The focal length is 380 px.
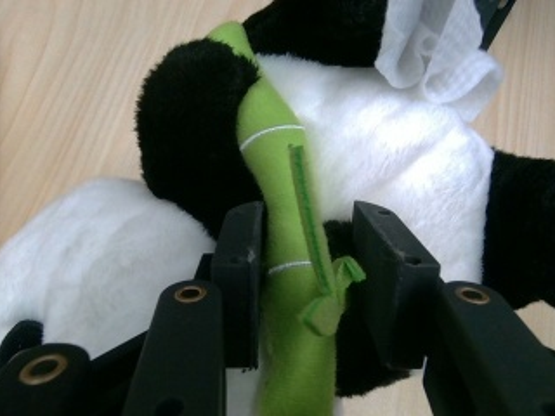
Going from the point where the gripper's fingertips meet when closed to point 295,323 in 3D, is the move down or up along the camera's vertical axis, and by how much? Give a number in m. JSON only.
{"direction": "down", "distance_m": 0.018}

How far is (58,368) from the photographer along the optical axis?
0.183ft

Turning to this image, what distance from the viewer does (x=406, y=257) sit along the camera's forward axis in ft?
0.25

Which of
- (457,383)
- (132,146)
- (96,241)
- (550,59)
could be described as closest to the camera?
(457,383)

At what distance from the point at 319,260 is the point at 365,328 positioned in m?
0.02

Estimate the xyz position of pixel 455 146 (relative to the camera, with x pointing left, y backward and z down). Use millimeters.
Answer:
(-51, -108, -18)

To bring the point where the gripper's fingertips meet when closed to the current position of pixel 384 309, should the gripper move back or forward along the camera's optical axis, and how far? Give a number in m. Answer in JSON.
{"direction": "back", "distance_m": 0.035}

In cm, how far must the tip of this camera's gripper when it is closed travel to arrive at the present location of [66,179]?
16.4

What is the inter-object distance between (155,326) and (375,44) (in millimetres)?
96

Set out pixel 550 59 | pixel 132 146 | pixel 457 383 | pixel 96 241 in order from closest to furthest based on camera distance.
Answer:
pixel 457 383 < pixel 96 241 < pixel 132 146 < pixel 550 59

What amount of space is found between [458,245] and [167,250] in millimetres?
78

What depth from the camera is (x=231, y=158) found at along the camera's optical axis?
4.37 inches

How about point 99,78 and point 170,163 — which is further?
point 99,78

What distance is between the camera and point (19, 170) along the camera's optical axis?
0.698 ft

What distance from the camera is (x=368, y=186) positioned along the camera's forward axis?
0.353 feet

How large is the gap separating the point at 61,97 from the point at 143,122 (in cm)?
15.5

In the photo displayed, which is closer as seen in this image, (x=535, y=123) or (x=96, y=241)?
(x=96, y=241)

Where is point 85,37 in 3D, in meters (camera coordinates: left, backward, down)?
(0.123, -0.239, -0.110)

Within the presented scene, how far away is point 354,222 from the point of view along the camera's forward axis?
0.331 feet

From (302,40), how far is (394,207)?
62 millimetres

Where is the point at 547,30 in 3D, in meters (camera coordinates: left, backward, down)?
(-0.180, -0.250, -0.118)

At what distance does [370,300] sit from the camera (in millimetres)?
86

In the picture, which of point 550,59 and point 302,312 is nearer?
point 302,312

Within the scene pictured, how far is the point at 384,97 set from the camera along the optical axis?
0.11 meters

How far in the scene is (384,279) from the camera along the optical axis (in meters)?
0.08

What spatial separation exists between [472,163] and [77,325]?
0.374ft

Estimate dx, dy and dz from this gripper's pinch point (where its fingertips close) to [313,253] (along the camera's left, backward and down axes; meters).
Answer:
(0.000, 0.023, 0.003)
